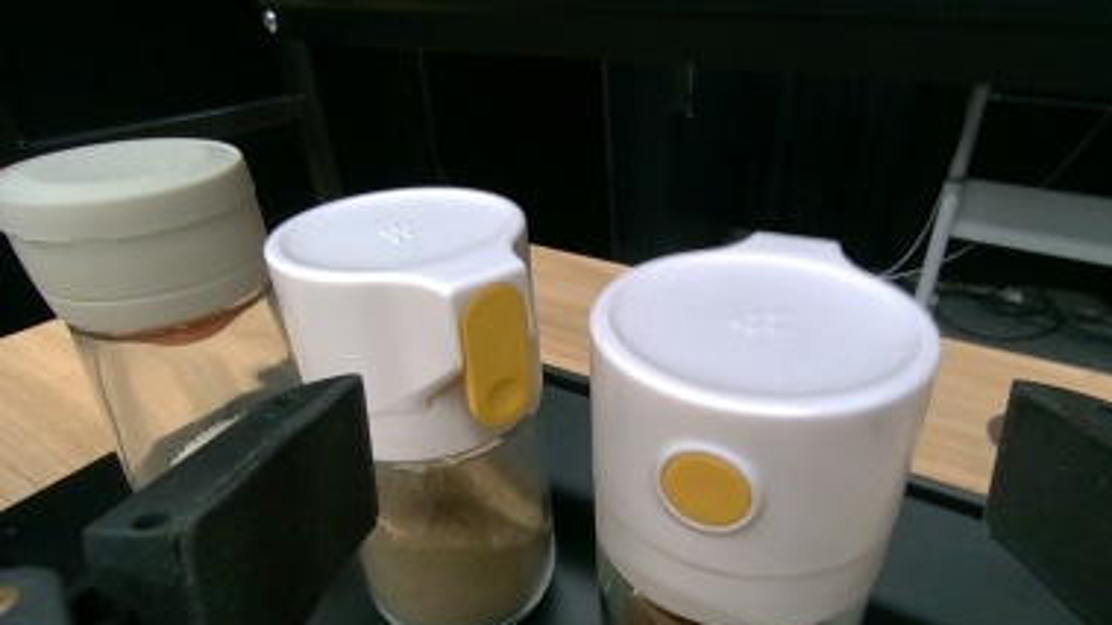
I'm about to grab the round yellow button seen at (x=705, y=488). How wide is it? I need it in centimetres. 1.4 cm
Depth estimate for the salt shaker seen at (x=130, y=221), please. I need it in centimetres. 15.1 cm
distance from the salt shaker seen at (x=130, y=221) to the round yellow button seen at (x=705, y=488)? I need it in centimetres. 15.0 cm
Which sits in front relative to the camera, the round yellow button seen at (x=705, y=488) or the white-capped jar seen at (x=394, y=262)? the round yellow button
